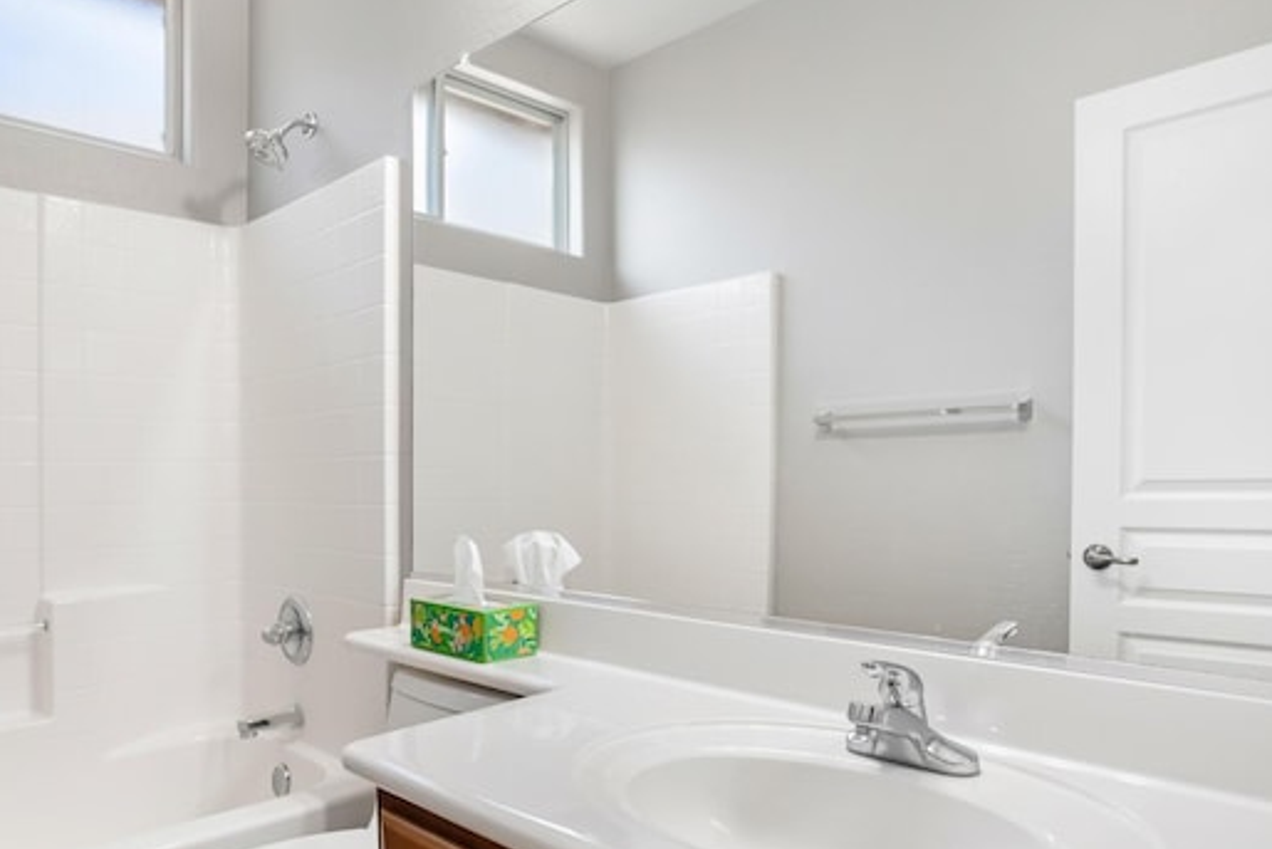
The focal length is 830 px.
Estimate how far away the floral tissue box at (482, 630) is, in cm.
148.0
